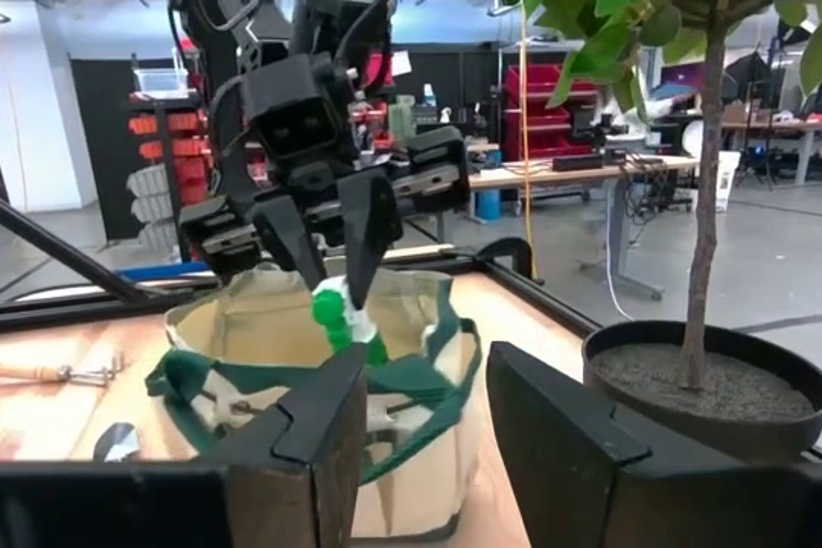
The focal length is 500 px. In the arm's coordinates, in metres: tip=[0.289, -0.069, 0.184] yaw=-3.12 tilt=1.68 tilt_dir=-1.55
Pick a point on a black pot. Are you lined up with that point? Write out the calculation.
Black pot: pixel (761, 442)
Spot straight below the gripper: below the picture
Offset right in the picture: about 0.164 m
Offset up in the picture: about 0.103 m
Picture right, in the arm's axes = (cos(yaw), sin(yaw)) = (cos(-3.12), sin(-3.12)) = (-1.000, -0.022)
Picture up, in the arm's axes = (-sin(yaw), cos(yaw)) = (0.022, -1.000)
Move = offset right * picture right + offset up * picture up = 0.164 * (-1.000, -0.022) + 0.103 * (0.022, -1.000) = (-0.162, -0.107) m
Goal = tip + move = (0.289, -0.069) + (-0.162, -0.107) = (0.127, -0.176) m
Distance to move = sqrt((-0.162)^2 + (-0.107)^2) = 0.194 m
Lined up (within 0.02 m)? 0.194 >= 0.02, so no
